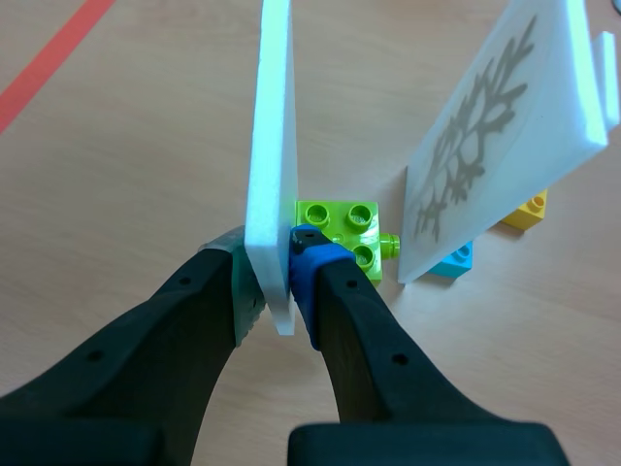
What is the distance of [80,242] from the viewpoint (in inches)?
8.90

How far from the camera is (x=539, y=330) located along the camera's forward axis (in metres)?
0.241

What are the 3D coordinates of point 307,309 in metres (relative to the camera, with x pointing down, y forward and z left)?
(0.022, 0.105, 0.003)

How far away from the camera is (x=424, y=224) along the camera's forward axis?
20.8cm

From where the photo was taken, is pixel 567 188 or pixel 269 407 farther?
pixel 567 188

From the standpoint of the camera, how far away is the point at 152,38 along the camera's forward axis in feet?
0.978

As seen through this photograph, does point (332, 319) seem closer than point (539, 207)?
Yes

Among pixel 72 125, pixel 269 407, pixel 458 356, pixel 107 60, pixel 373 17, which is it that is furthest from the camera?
pixel 373 17

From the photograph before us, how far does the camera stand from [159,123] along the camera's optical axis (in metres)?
0.267

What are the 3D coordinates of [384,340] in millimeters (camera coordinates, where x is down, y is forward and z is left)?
(20, 70, -13)

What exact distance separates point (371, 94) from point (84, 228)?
0.740 ft

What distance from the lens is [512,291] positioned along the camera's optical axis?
0.817ft

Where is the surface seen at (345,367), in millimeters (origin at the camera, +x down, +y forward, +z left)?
(29, 81, -6)

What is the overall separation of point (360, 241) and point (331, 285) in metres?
0.075

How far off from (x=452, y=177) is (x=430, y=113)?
14.2 centimetres

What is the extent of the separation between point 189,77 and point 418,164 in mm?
183

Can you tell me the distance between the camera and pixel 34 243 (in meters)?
0.222

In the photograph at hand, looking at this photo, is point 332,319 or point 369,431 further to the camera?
point 332,319

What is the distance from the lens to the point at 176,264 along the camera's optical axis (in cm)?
22.8

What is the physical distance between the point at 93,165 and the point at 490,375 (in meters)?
0.284

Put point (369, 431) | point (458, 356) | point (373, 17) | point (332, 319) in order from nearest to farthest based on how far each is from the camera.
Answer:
1. point (369, 431)
2. point (332, 319)
3. point (458, 356)
4. point (373, 17)

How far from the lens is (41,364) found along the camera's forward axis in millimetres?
198

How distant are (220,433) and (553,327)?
0.213 m
